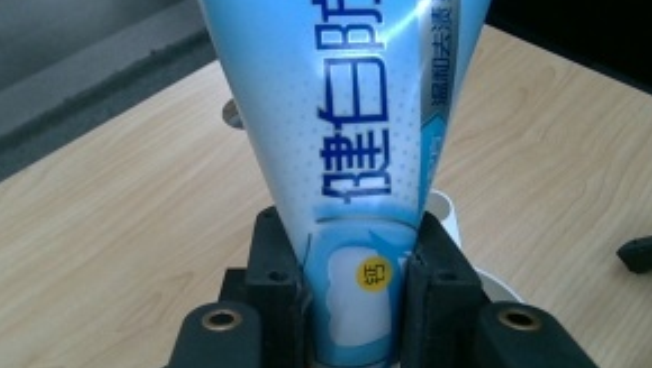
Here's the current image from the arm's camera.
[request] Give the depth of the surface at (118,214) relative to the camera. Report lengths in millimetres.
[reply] 364 mm
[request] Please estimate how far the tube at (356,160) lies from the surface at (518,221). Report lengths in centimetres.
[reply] 30.2 cm
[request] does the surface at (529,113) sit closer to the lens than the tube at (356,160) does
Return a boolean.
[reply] false
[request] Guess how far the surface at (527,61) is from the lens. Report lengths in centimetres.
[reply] 47.1 cm
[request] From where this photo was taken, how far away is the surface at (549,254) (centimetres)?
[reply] 33.3 cm
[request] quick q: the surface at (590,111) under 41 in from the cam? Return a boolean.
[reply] true
